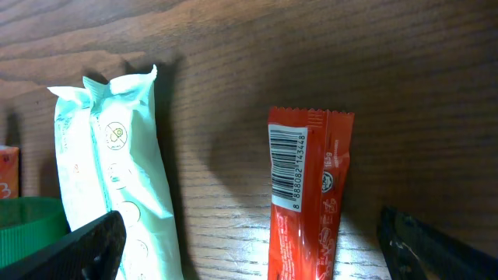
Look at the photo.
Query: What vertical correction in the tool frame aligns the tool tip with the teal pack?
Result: Up by 1.3 cm
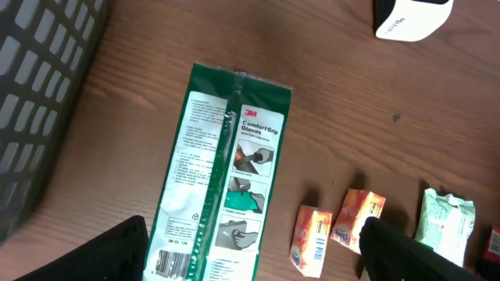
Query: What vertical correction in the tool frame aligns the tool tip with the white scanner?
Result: Up by 7.0 cm
